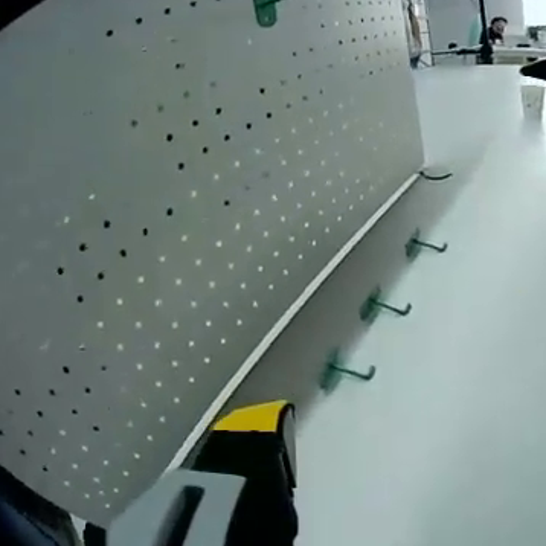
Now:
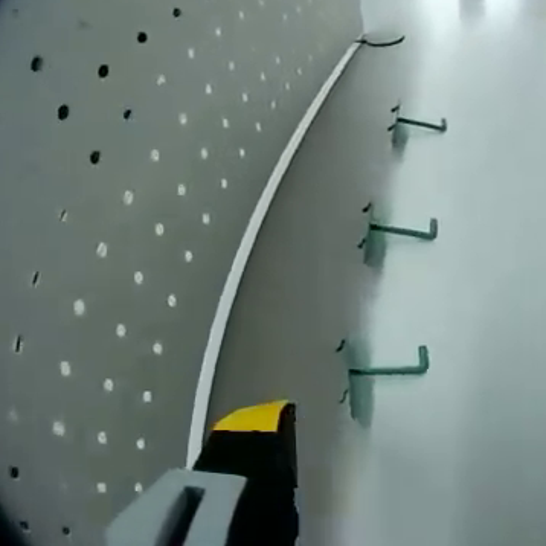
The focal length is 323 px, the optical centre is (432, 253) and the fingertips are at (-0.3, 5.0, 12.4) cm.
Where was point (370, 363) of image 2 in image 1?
[343, 366]
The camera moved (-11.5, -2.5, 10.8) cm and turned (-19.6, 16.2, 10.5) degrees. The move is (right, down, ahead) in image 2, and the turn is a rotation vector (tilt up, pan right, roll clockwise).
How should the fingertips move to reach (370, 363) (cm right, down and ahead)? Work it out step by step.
In image 1: (343, 366)
Lens distortion: small
With the camera's turn undone = (343, 366) rotated by (19.6, -16.2, -10.5) degrees = (258, 281)
Parallax in x = 258 - 370 = -112 px
Pixels from centre = 258 - 432 = -174 px
Depth = (focal length × move right - pixels from centre × move ahead) / parallax = (323 × (-11.5) - (-174) × 10.8) / (-112) = (-3714.5 - (-1879.2)) / (-112) = -1835.3 / (-112) = 16.4 cm
Right of the camera ≈ -3.3 cm
Down from the camera ≈ 5.9 cm
From the fingertips = (right, down, depth) - fingertips = (-3.3, 5.9, 16.4) - (-0.3, 5.0, 12.4) = (-3.0, 0.9, 4.0) cm
Between the fingers? no
